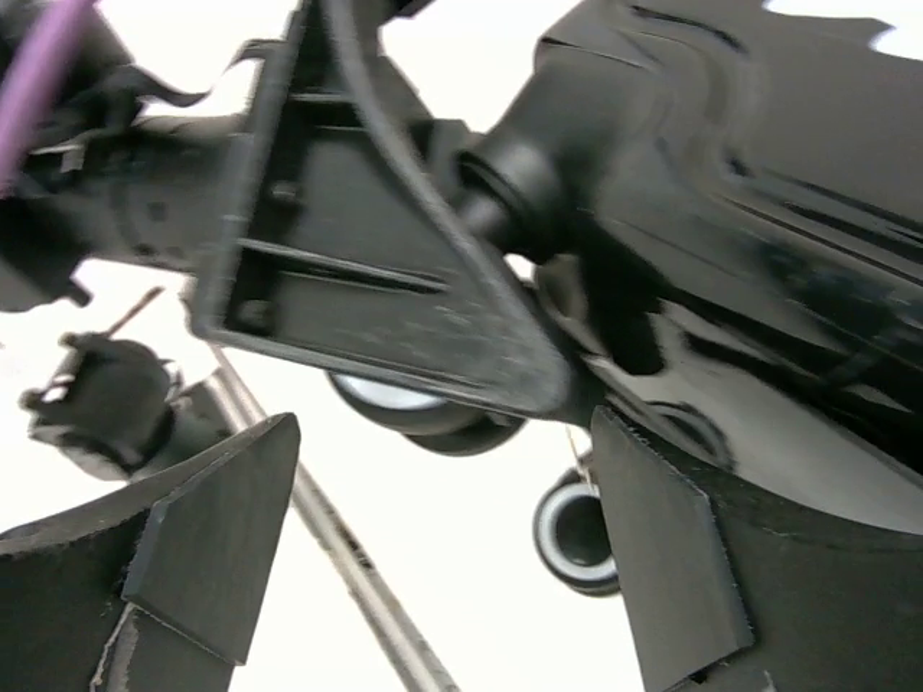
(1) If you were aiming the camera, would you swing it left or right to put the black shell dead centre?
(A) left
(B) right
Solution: (B)
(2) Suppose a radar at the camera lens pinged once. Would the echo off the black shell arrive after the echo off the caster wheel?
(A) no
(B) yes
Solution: (A)
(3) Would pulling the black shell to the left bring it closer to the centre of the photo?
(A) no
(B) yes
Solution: (B)
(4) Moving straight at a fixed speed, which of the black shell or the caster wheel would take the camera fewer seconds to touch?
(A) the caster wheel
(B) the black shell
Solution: (B)
